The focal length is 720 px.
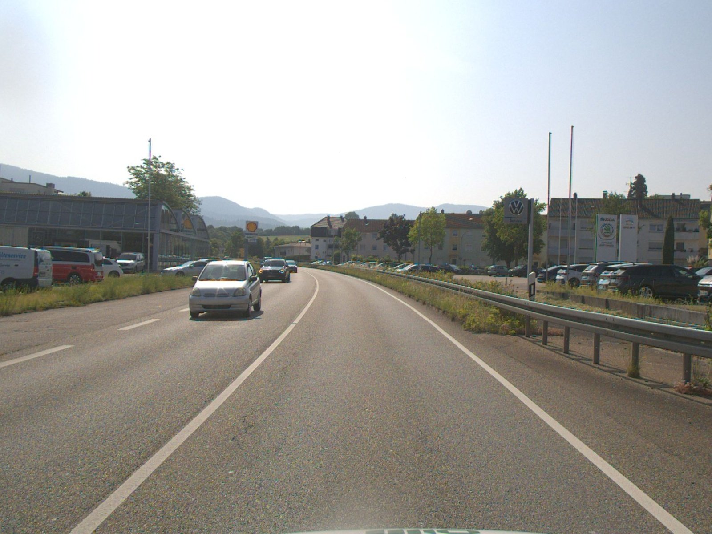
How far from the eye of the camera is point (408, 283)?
117ft

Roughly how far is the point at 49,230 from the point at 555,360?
6670 cm

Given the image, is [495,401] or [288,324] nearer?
[495,401]

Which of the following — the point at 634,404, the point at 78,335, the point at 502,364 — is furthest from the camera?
the point at 78,335

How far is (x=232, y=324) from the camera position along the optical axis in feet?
60.2

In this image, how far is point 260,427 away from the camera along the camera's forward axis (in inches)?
262

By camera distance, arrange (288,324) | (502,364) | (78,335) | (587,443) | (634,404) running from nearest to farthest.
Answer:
(587,443), (634,404), (502,364), (78,335), (288,324)

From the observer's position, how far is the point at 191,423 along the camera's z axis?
683cm

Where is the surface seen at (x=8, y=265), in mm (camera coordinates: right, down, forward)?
(-13404, -63, 28311)

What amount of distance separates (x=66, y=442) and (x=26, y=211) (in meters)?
70.4

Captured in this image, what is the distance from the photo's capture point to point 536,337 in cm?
1567

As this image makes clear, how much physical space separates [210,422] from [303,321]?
11987 millimetres

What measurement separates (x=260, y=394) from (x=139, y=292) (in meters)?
26.3

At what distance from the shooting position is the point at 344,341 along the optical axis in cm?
1429

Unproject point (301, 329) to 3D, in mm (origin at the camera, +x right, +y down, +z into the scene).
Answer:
(-1276, 1380, 16867)

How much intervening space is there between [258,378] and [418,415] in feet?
9.96

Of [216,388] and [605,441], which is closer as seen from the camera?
[605,441]

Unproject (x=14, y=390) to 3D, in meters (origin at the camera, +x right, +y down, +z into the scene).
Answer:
(-4.07, 1.40, 8.76)

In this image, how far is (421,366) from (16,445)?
598 cm

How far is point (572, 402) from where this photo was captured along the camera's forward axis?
8007mm

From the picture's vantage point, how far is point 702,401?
27.5 feet

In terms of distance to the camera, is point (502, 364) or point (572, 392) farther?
point (502, 364)

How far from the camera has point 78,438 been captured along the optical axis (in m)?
6.19
